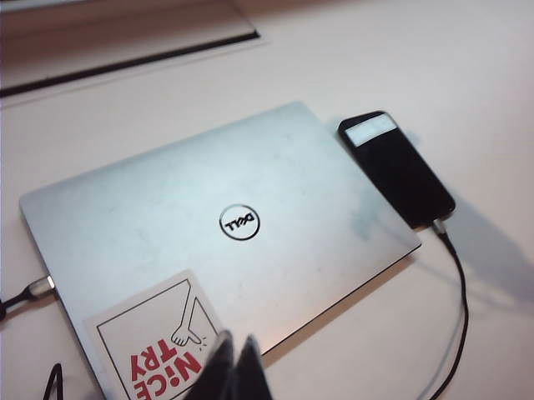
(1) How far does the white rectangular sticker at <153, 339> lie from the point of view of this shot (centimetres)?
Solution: 29.7 centimetres.
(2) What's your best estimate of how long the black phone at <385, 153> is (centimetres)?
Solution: 16.2 centimetres.
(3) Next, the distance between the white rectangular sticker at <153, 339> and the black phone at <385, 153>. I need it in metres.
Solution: 0.332 metres.
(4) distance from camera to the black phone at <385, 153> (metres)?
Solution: 0.467 metres.
